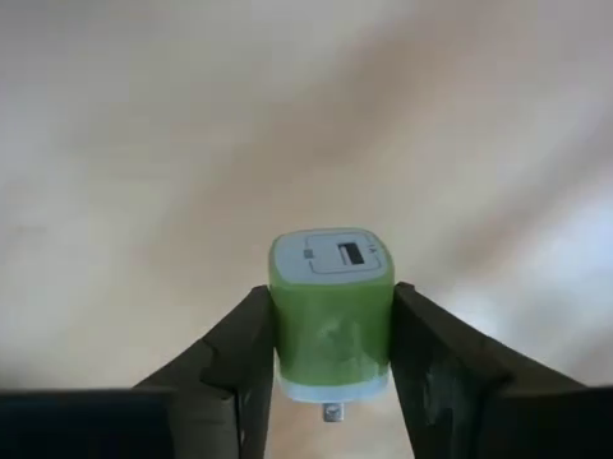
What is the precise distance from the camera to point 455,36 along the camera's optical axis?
0.500 feet

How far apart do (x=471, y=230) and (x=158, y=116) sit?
0.145 meters

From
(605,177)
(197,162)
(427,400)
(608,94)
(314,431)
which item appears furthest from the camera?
(314,431)

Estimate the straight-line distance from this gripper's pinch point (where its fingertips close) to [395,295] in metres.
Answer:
0.019

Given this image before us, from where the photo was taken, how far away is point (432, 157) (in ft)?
0.568

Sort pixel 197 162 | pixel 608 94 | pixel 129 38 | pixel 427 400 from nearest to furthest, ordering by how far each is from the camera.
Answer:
1. pixel 427 400
2. pixel 129 38
3. pixel 197 162
4. pixel 608 94

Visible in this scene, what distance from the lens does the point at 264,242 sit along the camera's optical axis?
17.5 centimetres

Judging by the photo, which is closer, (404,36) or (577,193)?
(404,36)

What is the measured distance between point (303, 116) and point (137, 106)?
0.058 meters

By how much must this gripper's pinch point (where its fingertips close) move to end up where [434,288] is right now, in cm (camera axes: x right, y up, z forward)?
(5.7, -1.0, 9.9)

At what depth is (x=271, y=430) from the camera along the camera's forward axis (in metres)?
0.231

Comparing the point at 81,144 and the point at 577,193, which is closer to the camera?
the point at 81,144

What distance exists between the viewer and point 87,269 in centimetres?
16.5

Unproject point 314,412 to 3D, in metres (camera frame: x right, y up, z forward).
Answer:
(0.004, -0.104, 0.232)

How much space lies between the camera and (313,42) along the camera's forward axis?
143mm

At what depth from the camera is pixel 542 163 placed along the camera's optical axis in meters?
0.187

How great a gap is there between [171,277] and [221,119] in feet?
0.232

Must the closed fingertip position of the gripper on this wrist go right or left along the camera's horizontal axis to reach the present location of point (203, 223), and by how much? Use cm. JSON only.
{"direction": "left", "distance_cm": 4.9}

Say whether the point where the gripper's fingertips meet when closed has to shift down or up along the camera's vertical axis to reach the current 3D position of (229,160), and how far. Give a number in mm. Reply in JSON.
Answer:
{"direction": "up", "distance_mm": 46}

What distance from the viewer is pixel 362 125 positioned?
0.160 meters

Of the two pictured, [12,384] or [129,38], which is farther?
[12,384]

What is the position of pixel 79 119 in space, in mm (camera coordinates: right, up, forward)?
(-77, 38, 138)

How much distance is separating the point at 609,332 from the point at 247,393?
0.271 m

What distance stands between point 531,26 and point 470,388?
0.151m

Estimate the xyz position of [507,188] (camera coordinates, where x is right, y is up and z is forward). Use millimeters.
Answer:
(91, 19, 189)

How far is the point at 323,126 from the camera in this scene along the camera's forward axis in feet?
0.516

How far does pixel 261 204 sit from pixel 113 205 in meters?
0.057
